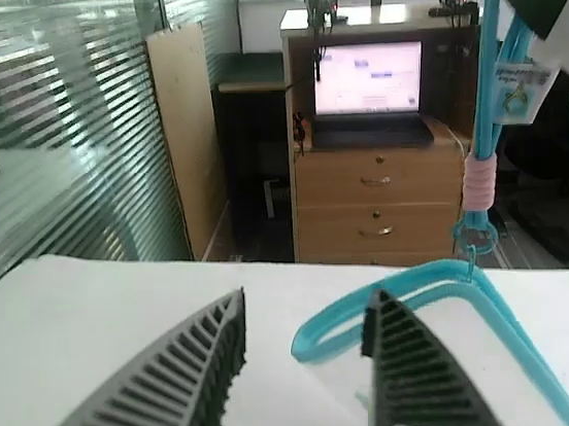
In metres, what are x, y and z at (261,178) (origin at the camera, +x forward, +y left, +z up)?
(2.314, 0.116, 0.172)

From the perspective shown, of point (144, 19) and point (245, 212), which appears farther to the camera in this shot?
point (245, 212)

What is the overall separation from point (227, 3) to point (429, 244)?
143.5 centimetres

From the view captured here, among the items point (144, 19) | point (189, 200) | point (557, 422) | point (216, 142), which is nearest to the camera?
point (557, 422)

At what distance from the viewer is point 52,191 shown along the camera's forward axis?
889mm

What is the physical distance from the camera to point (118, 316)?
0.626 m

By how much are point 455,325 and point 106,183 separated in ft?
2.711

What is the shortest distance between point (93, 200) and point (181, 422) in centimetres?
102.1

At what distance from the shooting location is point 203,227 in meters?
1.657

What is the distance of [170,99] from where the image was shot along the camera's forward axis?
1.383 meters

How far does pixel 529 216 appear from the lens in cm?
228.5

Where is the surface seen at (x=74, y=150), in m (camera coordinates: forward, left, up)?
(0.955, 0.436, 0.130)

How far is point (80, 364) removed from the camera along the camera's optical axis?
547mm

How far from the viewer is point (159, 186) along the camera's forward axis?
53.17 inches

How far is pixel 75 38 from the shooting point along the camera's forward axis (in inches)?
37.52

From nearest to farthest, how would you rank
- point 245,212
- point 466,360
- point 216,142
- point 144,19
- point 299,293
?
point 466,360
point 299,293
point 144,19
point 216,142
point 245,212

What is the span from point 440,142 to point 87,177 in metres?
1.020

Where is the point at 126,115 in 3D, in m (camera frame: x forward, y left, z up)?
(1.161, 0.399, 0.246)

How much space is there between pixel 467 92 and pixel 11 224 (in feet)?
4.276

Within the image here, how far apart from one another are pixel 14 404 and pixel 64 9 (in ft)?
2.474

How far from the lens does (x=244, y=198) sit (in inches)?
90.08

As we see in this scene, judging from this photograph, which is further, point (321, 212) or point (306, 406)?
point (321, 212)

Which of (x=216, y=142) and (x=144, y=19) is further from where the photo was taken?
(x=216, y=142)
